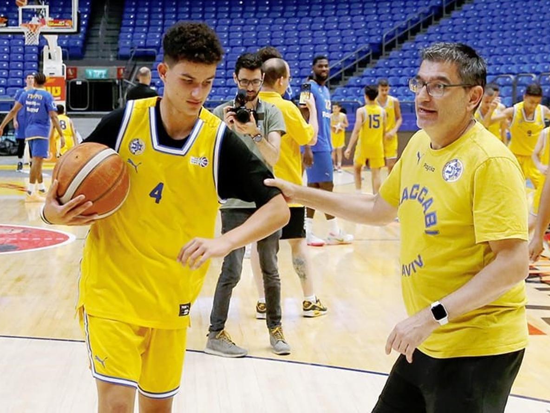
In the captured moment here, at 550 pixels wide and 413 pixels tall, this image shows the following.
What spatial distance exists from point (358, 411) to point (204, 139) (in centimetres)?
194

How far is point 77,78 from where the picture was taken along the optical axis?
22.0 meters

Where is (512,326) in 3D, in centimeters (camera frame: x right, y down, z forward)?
(75, 38, 251)

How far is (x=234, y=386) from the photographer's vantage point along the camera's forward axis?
14.8 ft

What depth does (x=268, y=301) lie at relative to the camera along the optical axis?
5.22 meters

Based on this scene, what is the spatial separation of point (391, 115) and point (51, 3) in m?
15.8

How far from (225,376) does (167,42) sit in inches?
96.8

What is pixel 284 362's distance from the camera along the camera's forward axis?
495 centimetres

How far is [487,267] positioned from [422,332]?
0.27 metres

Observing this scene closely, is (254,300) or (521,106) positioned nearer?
(254,300)

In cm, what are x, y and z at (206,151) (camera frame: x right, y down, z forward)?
(-25, -20, 290)

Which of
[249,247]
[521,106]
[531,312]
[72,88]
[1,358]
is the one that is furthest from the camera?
[72,88]

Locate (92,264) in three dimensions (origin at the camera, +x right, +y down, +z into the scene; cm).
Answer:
(-67, 21, 291)

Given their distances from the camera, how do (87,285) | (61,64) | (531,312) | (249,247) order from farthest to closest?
(61,64)
(249,247)
(531,312)
(87,285)

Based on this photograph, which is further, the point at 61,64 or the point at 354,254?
the point at 61,64

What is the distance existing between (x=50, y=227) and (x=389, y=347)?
847 centimetres

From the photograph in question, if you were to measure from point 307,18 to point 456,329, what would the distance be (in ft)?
75.7

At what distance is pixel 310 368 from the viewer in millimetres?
4832

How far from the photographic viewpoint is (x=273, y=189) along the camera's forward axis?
2896 mm

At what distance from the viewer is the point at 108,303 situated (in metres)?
2.85

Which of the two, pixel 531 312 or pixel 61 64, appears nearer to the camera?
pixel 531 312

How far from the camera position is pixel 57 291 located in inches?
264

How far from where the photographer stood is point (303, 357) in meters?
5.05
